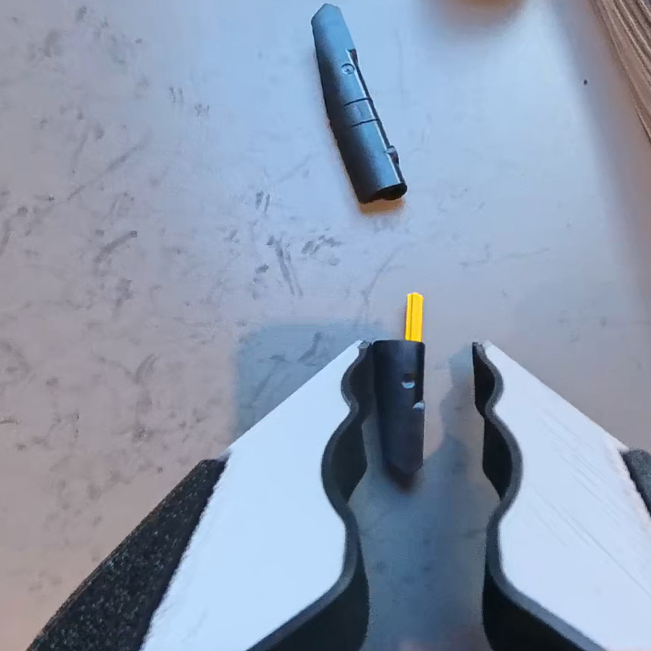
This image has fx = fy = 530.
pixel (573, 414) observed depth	4 inches.
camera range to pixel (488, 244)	7 inches.
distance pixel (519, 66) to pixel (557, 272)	3 inches.
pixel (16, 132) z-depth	7 inches.
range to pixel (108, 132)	7 inches.
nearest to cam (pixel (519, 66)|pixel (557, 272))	Pixel (557, 272).
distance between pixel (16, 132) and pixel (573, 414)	7 inches.
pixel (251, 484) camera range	4 inches.
